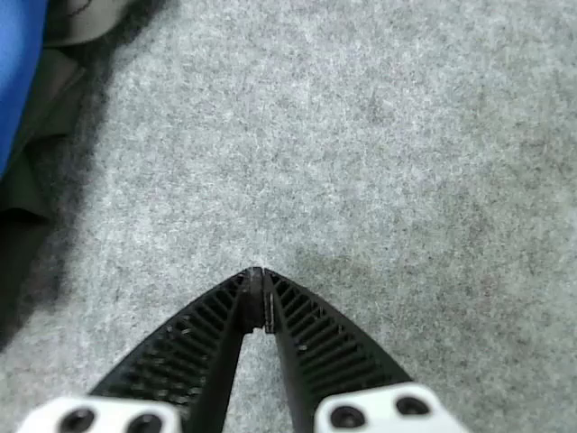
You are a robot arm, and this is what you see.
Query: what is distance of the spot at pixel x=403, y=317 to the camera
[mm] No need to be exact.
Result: The depth is 134 mm.
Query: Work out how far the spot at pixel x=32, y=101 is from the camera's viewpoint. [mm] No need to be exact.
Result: I'd say 140 mm.
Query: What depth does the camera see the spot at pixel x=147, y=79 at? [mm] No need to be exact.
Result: The depth is 159 mm.
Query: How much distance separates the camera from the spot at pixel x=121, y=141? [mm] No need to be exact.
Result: That's 157 mm.
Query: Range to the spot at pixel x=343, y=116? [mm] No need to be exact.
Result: Looks like 146 mm.
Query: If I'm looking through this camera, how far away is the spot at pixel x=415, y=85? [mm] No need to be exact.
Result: Around 144 mm.
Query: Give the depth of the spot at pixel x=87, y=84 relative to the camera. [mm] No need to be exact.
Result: Depth: 162 mm.
